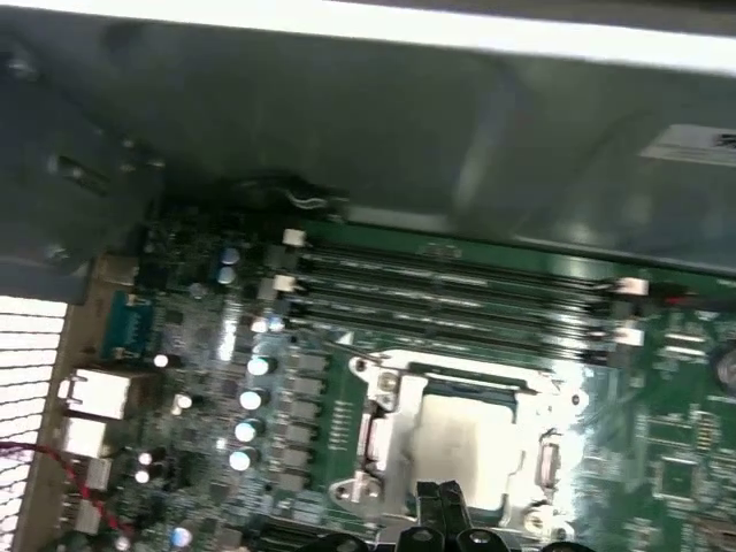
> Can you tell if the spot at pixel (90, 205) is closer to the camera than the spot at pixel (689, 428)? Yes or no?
yes
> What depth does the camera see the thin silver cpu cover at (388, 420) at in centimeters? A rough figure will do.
20 cm.
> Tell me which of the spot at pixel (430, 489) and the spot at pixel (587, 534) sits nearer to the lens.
the spot at pixel (430, 489)
